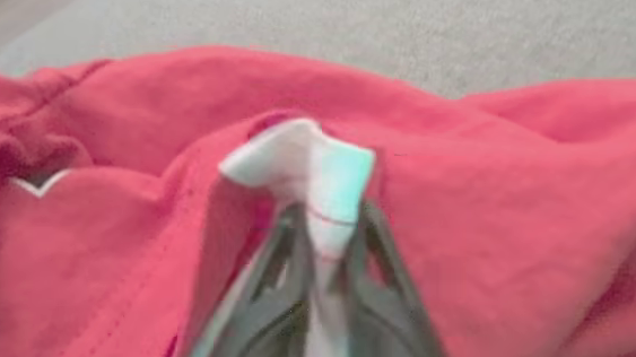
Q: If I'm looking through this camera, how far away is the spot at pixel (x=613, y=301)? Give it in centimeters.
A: 11.0
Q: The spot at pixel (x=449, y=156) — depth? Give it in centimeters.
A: 11.5
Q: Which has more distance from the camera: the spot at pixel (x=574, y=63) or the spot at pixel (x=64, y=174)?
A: spot at pixel (x=574, y=63)
